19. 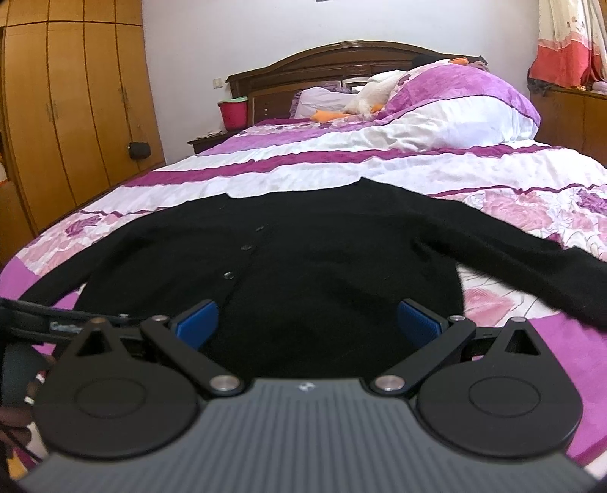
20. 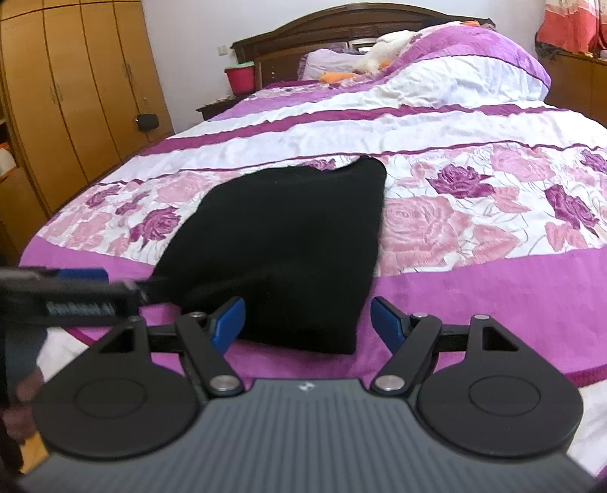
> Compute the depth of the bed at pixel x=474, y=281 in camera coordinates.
around 0.20 m
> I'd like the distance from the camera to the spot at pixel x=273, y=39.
around 1.89 m
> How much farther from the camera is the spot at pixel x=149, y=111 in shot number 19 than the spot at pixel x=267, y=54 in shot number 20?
0.35 m
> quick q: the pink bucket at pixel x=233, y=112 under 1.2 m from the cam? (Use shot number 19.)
nope
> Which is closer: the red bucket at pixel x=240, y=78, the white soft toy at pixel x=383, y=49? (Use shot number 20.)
the white soft toy
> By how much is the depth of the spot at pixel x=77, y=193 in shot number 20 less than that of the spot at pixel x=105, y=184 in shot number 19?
0.32 m
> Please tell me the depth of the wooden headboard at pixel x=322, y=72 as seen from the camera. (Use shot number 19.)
around 1.97 m
